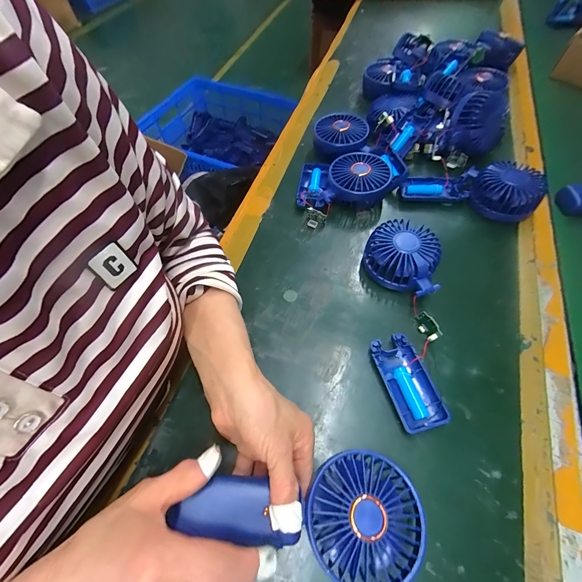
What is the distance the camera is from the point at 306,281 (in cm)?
37.4

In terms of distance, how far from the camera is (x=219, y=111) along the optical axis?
147.3 centimetres

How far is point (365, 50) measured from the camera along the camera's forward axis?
0.729 metres

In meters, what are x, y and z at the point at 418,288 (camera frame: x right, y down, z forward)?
(0.147, -0.003, 0.341)

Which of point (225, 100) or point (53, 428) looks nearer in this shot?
point (53, 428)

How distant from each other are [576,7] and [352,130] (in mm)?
806

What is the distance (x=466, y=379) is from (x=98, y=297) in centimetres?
33.9

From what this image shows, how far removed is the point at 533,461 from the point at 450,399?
0.261 ft

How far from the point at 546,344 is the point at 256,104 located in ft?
4.621

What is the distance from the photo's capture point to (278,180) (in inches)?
19.19

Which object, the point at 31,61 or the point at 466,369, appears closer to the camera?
the point at 31,61

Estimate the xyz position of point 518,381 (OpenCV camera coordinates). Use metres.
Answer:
(0.231, 0.091, 0.301)

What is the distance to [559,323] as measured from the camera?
0.333 m

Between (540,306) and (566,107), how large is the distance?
60.9 cm

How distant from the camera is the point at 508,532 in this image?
244 millimetres

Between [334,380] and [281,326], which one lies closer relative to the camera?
[334,380]

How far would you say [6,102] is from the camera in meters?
0.134

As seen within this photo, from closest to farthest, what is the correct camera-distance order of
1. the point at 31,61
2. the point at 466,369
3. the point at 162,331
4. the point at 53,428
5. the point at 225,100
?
the point at 31,61 < the point at 53,428 < the point at 162,331 < the point at 466,369 < the point at 225,100

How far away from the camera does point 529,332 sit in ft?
1.074

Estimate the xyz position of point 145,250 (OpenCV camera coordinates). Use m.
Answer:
(-0.108, -0.030, 0.221)

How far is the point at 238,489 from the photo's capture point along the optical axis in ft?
0.732

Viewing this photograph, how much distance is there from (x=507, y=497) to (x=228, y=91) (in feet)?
5.484

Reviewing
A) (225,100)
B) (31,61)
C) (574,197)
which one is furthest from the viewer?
(225,100)
